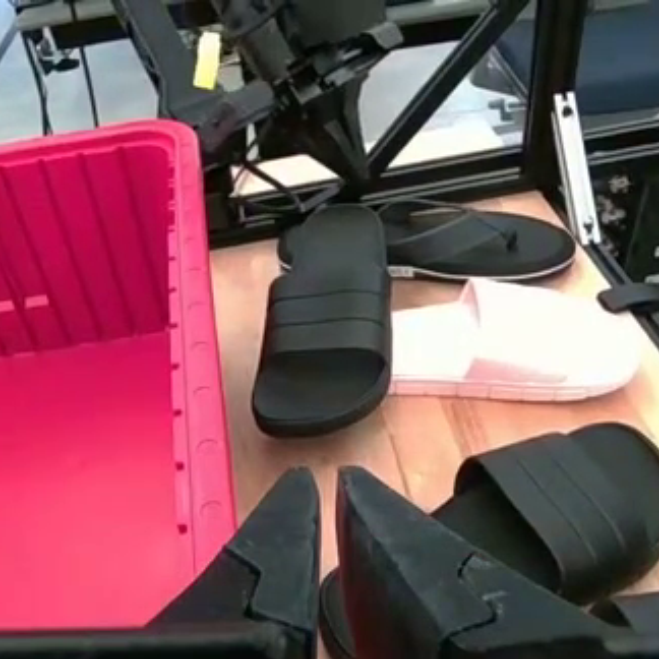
To give the pale pink slide at (517, 344) more sideways clearance from the flip-flop at (324, 363), which way should the pale pink slide at (517, 344) be slid in the image, left or right? Answer: right
A hand sweeping in sideways from the left side of the frame would come level with which one first, the flip-flop at (324, 363) or the pale pink slide at (517, 344)? Answer: the flip-flop
